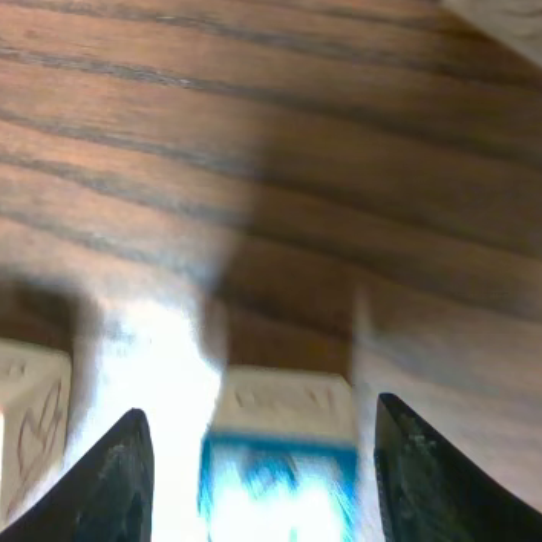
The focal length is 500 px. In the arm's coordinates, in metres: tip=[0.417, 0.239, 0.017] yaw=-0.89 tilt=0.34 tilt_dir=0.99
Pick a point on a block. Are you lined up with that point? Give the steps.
Block: at (279, 441)
Going straight down, the gripper lands at: (248, 445)
Gap right in the image ≈ 0.006 m
Gap up in the image ≈ 0.004 m
Image right, in the arm's axes = (cos(yaw), sin(yaw)) = (cos(-0.89), sin(-0.89)) = (0.629, -0.777)
Image up, in the arm's axes = (-sin(yaw), cos(yaw)) = (0.777, 0.629)
Move = gap right · image right + gap up · image up = 0.006 · (0.629, -0.777) + 0.004 · (0.777, 0.629) = (0.007, -0.002) m
Goal = tip + move = (0.417, 0.239) + (0.007, -0.002) = (0.424, 0.237) m
Distance to move = √(0.007² + (-0.002)²) = 0.007 m
Lined up (within 0.02 m)? 0.007 < 0.02, so yes
